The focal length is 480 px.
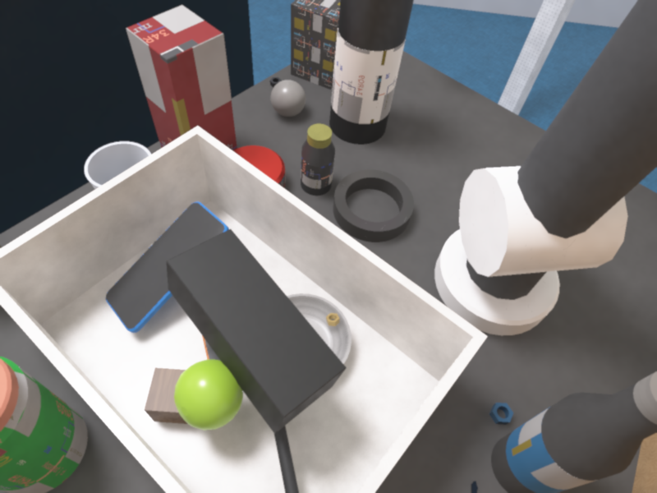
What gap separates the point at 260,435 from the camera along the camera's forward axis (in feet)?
1.552

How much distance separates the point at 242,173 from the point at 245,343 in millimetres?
207

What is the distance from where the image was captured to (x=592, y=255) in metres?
0.456

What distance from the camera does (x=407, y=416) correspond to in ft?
1.617

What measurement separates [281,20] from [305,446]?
2366 mm

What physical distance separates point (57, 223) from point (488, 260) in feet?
1.367

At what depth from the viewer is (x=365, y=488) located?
346 mm

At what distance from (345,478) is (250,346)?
173mm

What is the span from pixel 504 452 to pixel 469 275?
192mm

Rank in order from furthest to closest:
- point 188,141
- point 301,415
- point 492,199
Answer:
point 188,141 > point 301,415 > point 492,199

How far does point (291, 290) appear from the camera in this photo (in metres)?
0.567

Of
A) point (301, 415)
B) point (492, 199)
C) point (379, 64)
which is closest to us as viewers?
point (492, 199)

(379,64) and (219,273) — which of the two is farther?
(379,64)

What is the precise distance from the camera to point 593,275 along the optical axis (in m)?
0.612

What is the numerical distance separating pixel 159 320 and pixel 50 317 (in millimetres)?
118

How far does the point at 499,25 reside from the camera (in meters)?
2.534

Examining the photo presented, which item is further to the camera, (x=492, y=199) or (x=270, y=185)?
(x=270, y=185)

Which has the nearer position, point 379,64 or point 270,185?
point 270,185

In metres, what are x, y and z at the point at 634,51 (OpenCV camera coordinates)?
(0.187, -0.119, 0.294)

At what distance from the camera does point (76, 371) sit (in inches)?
14.94

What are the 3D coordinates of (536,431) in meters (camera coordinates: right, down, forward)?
(0.169, 0.151, 0.391)

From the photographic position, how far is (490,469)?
0.473m

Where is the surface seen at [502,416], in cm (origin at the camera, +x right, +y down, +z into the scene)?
(18.2, 17.8, 50.3)
